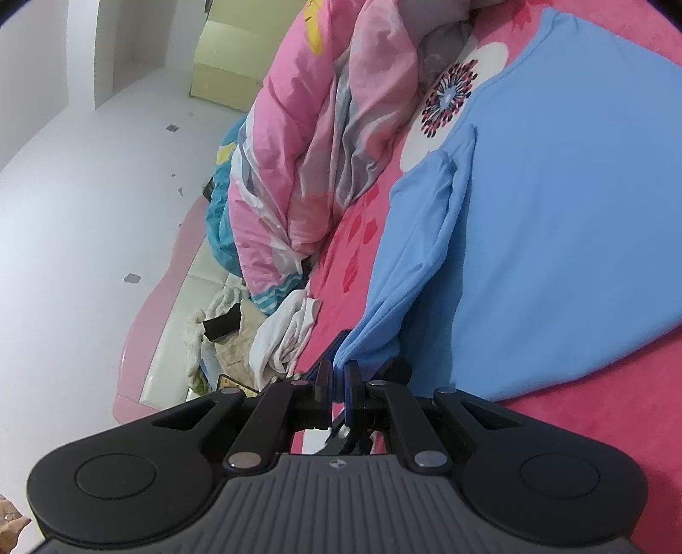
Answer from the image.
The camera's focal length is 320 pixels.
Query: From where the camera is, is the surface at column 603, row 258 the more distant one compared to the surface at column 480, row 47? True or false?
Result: false
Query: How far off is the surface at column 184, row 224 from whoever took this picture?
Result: 152.5 cm
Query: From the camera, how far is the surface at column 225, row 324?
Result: 86.3 cm
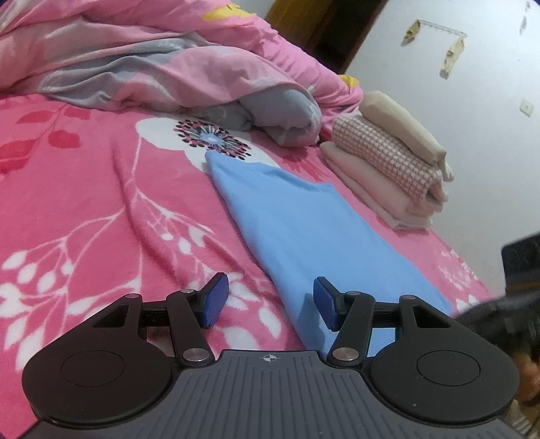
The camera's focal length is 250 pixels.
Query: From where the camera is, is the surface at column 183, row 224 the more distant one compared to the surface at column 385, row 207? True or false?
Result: false
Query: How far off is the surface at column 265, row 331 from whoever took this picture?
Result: 13.7 cm
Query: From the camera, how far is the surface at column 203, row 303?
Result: 10.1 cm
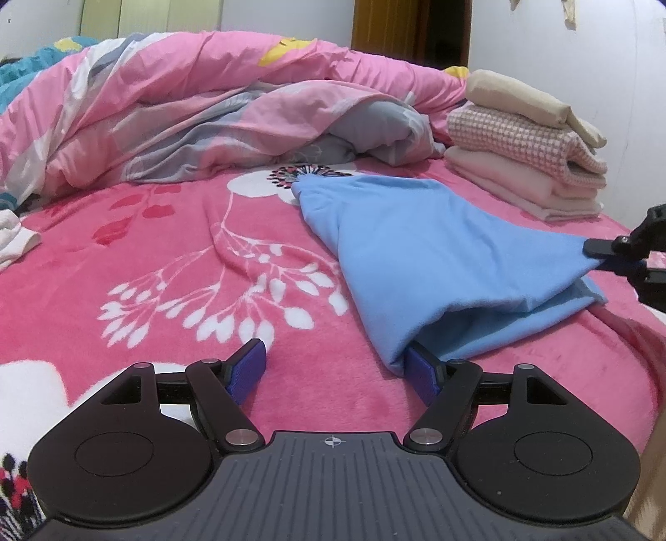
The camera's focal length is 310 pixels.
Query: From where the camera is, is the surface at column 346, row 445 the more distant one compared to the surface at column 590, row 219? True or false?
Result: false
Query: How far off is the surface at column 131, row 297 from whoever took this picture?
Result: 18.7 cm
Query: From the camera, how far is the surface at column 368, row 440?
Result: 6.2 cm
